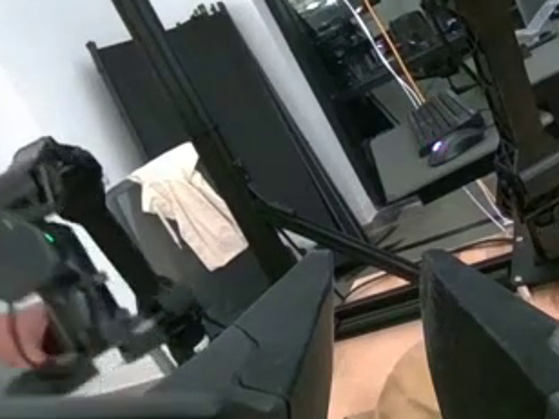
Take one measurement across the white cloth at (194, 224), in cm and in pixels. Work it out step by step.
Physical size ~ 43.5 cm
Endpoints: (157, 159), (219, 268)
Apparent size = sqrt((219 - 157)**2 + (268 - 159)**2) = 125 px
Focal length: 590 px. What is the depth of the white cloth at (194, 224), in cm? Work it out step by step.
Depth = focal length * physical size / apparent size = 590 * 43.5 / 125 = 205.3 cm
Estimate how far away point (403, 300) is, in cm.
82.8
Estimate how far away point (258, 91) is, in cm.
354.4
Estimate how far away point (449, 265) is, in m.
0.10
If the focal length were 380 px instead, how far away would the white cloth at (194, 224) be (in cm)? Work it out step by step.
Depth = focal length * physical size / apparent size = 380 * 43.5 / 125 = 132.2 cm
